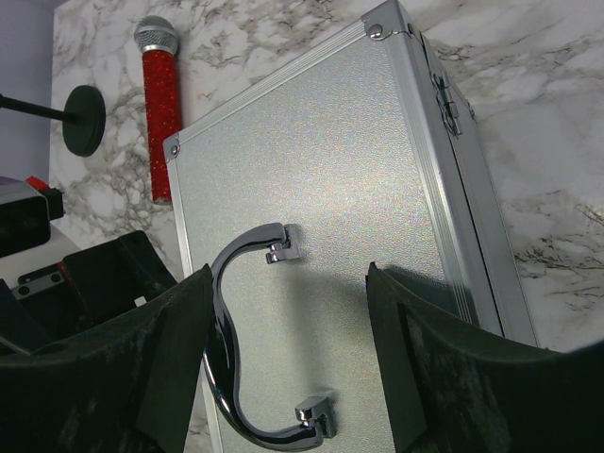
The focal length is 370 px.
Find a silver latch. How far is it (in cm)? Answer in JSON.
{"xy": [449, 110], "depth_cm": 17.6}
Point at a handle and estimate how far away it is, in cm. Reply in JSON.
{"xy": [274, 236], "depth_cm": 17.0}
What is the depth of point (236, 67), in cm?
41.7
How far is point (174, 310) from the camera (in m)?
0.10
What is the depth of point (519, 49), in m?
0.26
